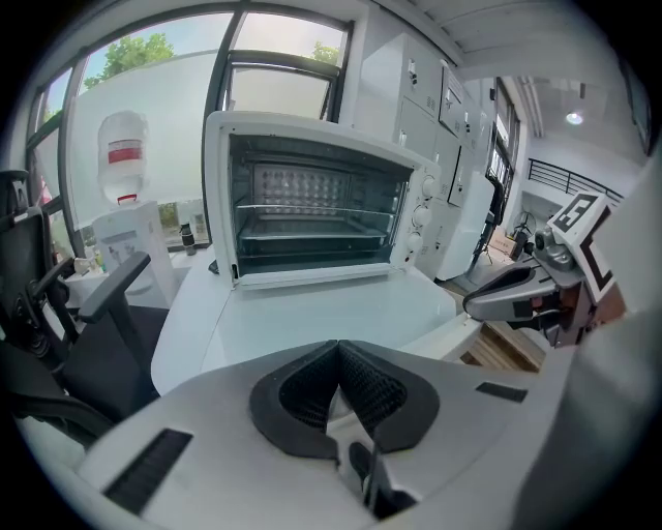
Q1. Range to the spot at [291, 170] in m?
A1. 0.38m

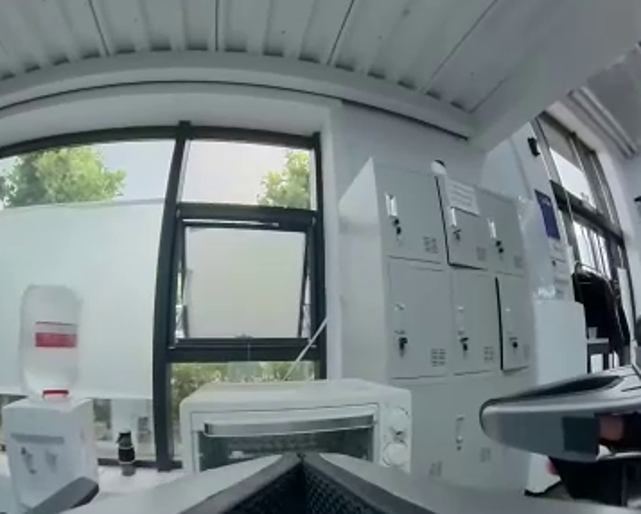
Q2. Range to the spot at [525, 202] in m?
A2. 1.58m

